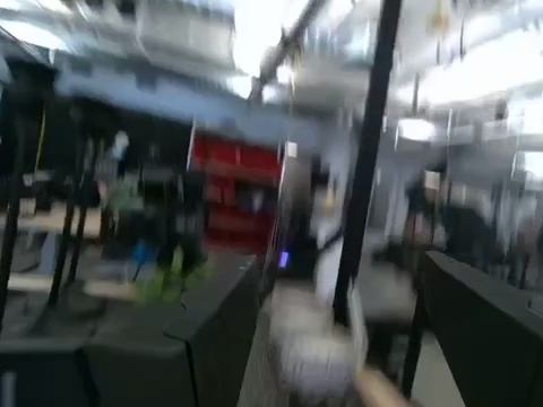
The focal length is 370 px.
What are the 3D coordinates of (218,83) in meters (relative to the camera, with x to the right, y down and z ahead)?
(-0.622, -1.458, 4.536)

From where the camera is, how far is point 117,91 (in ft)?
14.691

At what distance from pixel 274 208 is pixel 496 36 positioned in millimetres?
2722

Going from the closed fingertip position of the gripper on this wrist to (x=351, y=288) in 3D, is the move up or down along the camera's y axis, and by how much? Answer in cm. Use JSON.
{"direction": "down", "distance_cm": 16.9}

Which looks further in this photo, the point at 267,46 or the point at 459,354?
the point at 267,46

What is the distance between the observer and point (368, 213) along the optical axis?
2.584ft

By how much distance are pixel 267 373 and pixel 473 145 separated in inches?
142.82

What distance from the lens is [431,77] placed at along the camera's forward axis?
328.9 centimetres

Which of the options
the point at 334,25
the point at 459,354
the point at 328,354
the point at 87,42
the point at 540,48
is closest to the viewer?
the point at 459,354

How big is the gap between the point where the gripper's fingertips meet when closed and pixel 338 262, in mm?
720

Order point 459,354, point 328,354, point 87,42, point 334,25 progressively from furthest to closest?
point 87,42
point 334,25
point 328,354
point 459,354

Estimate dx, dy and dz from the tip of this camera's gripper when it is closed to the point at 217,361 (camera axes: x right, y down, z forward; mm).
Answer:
(-32, 11, -36)

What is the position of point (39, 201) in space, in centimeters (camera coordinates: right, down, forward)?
(-125.6, -0.8, 212.5)

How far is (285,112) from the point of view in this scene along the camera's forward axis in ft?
14.796

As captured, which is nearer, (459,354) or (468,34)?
(459,354)

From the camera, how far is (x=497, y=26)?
2743 millimetres

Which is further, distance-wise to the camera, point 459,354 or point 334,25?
point 334,25

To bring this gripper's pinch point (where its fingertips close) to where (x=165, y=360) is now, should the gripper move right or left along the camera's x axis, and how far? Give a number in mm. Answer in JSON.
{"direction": "left", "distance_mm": 37}

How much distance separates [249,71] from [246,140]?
2.764 ft

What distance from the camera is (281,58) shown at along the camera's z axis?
13.530 ft

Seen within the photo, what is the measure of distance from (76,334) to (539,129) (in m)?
3.655

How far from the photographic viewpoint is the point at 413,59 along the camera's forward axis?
3.274 meters

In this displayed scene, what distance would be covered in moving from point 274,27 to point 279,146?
4.239 feet

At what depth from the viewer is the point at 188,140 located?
438.1 cm

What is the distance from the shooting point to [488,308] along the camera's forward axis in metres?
0.068

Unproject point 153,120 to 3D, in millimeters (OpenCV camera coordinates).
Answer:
(-1349, -959, 4401)

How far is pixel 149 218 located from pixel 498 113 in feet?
11.572
